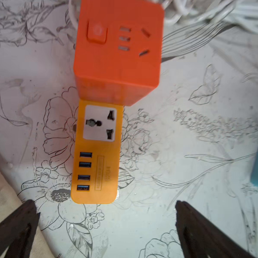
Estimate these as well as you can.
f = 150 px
Ignoring sideways offset, the orange cube plug at pixel (117,51) is ahead of the fingertips along the gripper's axis by 0.04m.
The hand-frame displacement from the fingertips to the yellow-orange socket strip at pixel (97,152) is 0.01m to the left, 0.01m up and 0.05m forward.
For a straight-on approach to the orange cube plug at pixel (117,51), shift the end effector 0.01m to the right and 0.09m up.
